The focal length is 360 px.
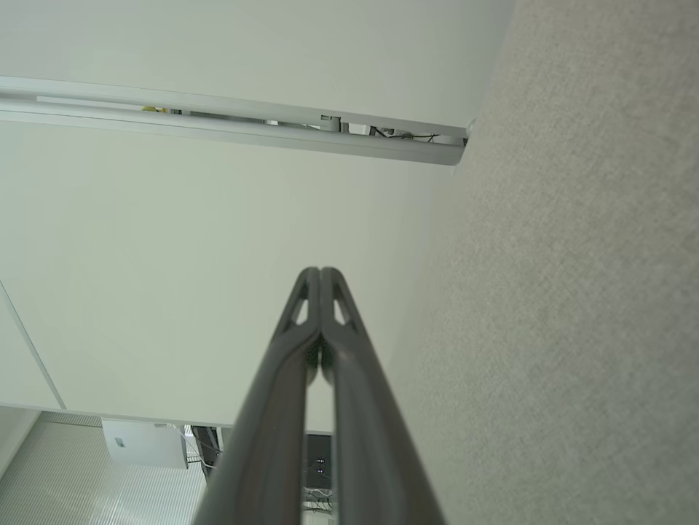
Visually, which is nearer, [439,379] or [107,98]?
[439,379]

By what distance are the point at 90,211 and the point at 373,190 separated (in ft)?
1.967

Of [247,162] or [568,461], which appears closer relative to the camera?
[568,461]

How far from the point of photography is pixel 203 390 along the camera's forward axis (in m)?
1.066

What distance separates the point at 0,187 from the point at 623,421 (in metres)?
1.016

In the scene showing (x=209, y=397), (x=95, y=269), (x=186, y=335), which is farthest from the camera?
(x=209, y=397)

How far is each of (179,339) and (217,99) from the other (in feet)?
2.091

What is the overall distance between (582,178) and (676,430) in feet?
0.390

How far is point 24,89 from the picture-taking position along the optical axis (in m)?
0.574

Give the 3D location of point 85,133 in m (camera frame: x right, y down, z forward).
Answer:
(-0.494, -0.243, 0.624)

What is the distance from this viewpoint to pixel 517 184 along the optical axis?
249mm

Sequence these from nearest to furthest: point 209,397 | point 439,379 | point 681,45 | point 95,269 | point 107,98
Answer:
1. point 681,45
2. point 439,379
3. point 107,98
4. point 95,269
5. point 209,397

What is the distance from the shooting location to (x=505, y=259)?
0.833 feet

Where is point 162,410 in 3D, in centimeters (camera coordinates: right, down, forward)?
(-61.3, 48.4, 112.5)

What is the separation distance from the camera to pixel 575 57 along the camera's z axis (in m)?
0.201

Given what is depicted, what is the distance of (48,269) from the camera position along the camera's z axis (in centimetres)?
79.6

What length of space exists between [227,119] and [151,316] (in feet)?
1.816

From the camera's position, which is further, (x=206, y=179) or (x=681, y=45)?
(x=206, y=179)

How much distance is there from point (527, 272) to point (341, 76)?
49.3cm

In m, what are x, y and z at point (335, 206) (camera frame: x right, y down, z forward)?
(-0.029, -0.114, 0.728)

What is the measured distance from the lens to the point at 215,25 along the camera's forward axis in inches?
21.14

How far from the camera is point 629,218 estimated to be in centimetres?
15.9

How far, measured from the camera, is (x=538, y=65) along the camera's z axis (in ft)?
0.786
